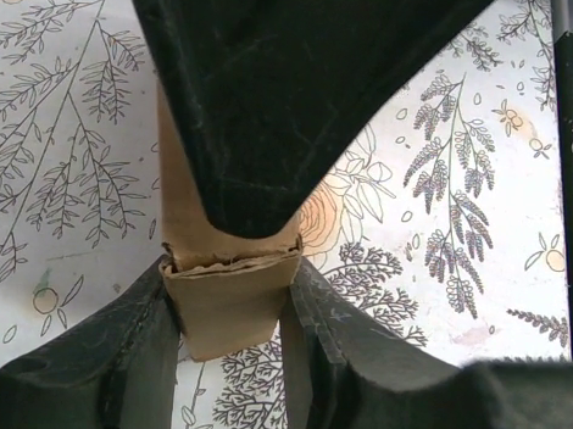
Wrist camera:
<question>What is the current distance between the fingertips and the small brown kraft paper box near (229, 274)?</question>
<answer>0.051 m.</answer>
